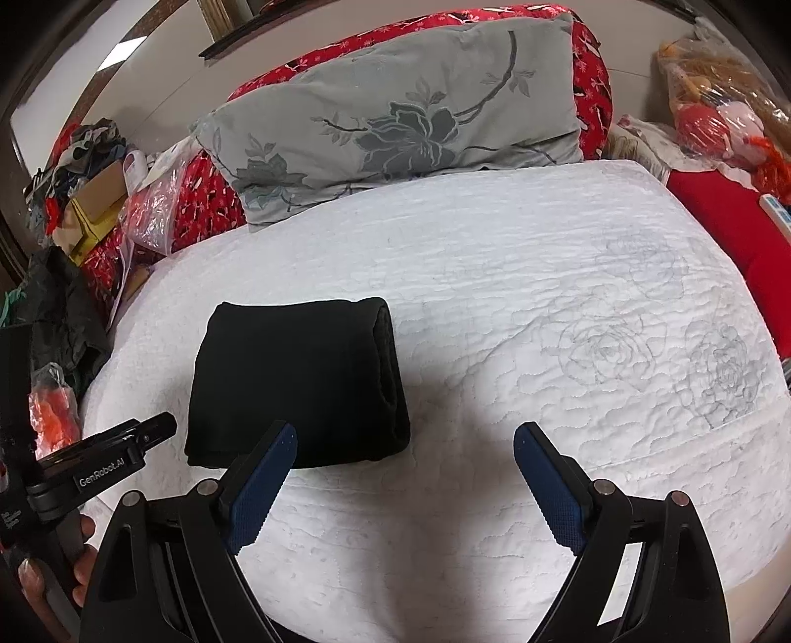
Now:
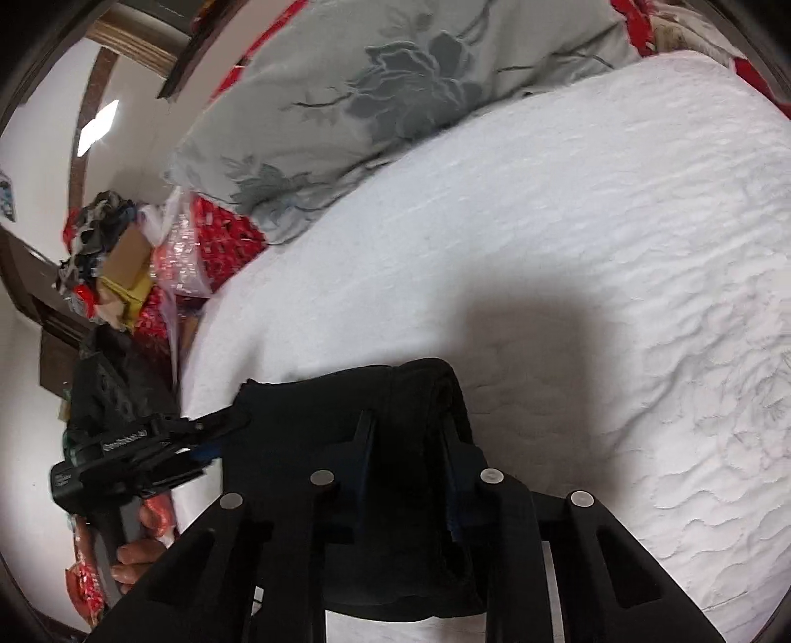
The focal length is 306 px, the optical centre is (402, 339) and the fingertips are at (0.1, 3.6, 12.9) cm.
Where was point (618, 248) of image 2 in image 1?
[506, 263]
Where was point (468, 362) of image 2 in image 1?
[401, 309]
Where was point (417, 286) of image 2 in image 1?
[375, 264]
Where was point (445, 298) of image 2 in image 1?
[392, 273]
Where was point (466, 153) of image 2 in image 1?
[428, 196]
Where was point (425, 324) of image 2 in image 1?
[375, 286]
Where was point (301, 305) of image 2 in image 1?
[270, 268]
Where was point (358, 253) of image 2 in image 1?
[332, 241]
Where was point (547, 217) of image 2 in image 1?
[467, 242]
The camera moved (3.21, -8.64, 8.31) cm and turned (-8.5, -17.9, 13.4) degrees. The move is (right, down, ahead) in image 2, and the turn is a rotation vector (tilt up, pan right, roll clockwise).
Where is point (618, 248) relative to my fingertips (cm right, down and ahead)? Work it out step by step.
In image 1: (506, 263)
Lens distortion: too large to triangulate
Estimated depth ≈ 12.8 cm
Right of the camera ≈ 11.5 cm
Down from the camera ≈ -4.9 cm
Offset = (right, down, depth) - fingertips = (11.5, -4.9, 12.8) - (0.1, 3.6, 12.9) = (11.4, -8.5, -0.1) cm
Between the fingers? no
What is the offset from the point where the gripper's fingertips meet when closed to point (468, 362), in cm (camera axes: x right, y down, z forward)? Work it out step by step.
In image 1: (401, 309)
Lens distortion: small
With the camera's turn undone = (401, 309) rotated by (8.5, 17.9, -13.4) degrees = (487, 249)
Parallax in y = 249 - 362 = -113 px
Pixels from centre = 249 - 339 = -90 px
Depth = (focal length * move down - pixels from centre * move ahead) / parallax = (306 * (-8.64) - (-90) * 8.31) / (-113) = (-2643.84 - (-747.9)) / (-113) = -1895.94 / (-113) = 16.8 cm
Right of the camera = (x - centre x) * depth / focal length = (468 - 402) * 16.8 / 306 = 3.6 cm
Down from the camera = (y - centre y) * depth / focal length = (362 - 339) * 16.8 / 306 = 1.3 cm
Offset = (right, down, depth) - fingertips = (3.6, 1.3, 16.8) - (0.1, 3.6, 12.9) = (3.5, -2.3, 3.9) cm
Between the fingers? no
